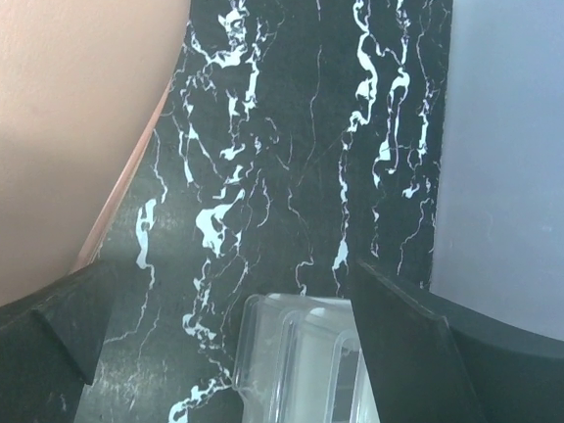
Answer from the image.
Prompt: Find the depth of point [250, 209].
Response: 13.8 in or so.

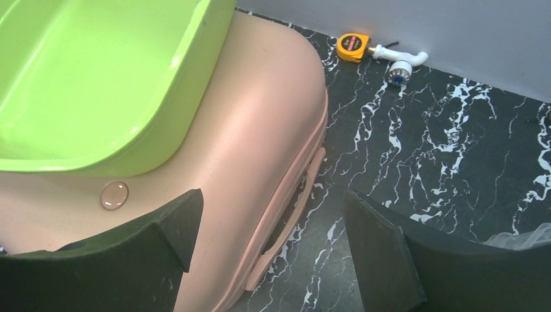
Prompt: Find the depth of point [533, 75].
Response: 17.7 in or so.

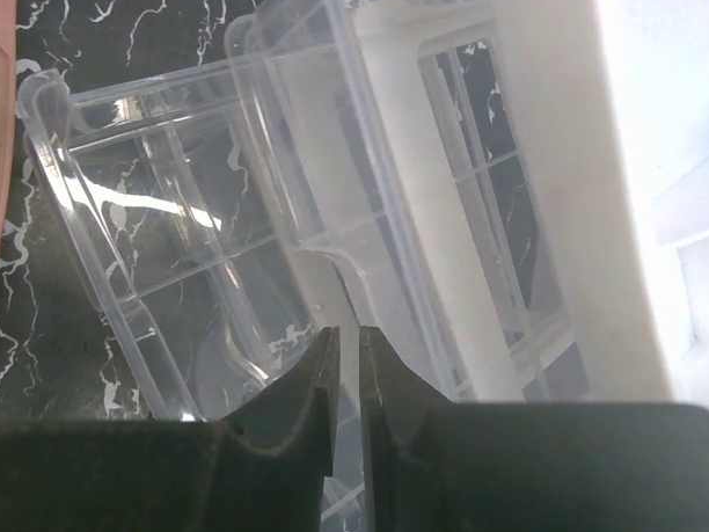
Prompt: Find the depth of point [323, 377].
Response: 4.0 in or so.

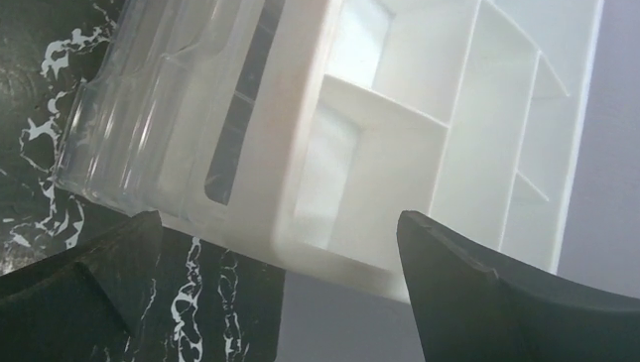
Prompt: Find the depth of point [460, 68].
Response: 7.2 in or so.

